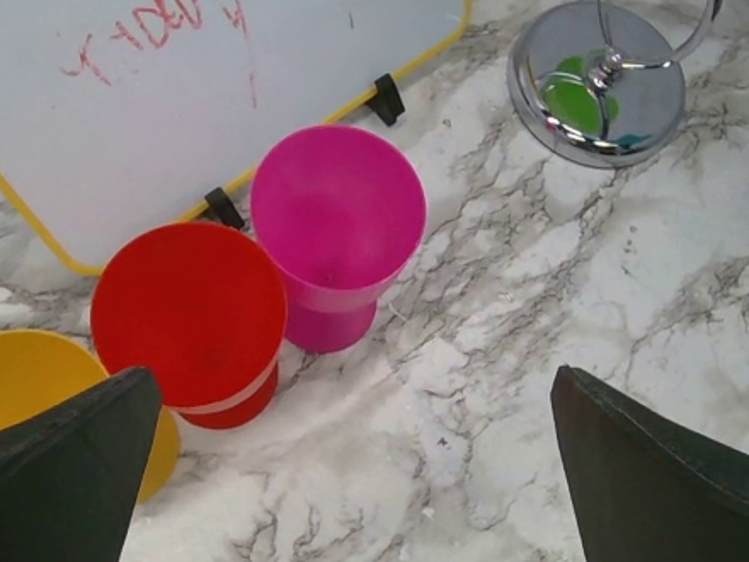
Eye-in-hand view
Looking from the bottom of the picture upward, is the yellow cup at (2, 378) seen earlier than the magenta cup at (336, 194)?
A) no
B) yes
B)
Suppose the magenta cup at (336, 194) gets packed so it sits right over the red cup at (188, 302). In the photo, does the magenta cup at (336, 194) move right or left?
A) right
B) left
B)
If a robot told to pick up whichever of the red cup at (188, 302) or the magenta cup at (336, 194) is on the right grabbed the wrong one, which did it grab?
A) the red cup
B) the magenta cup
A)
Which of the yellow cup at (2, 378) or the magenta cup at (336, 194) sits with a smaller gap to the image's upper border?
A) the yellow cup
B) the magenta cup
B)
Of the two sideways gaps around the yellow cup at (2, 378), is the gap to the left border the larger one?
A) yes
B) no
B)
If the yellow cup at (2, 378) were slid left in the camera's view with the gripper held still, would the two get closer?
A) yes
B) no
B)
